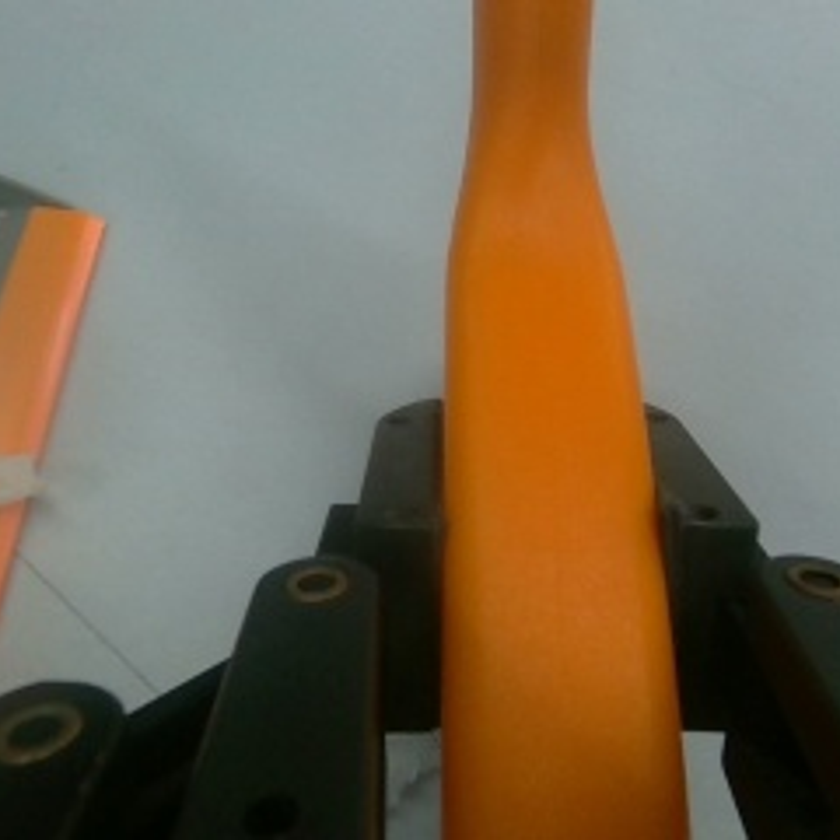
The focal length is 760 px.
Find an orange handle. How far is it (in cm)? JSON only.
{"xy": [561, 673], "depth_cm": 7.2}
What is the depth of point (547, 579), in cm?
7.6
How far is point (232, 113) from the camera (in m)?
0.22
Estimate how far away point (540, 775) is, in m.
0.07
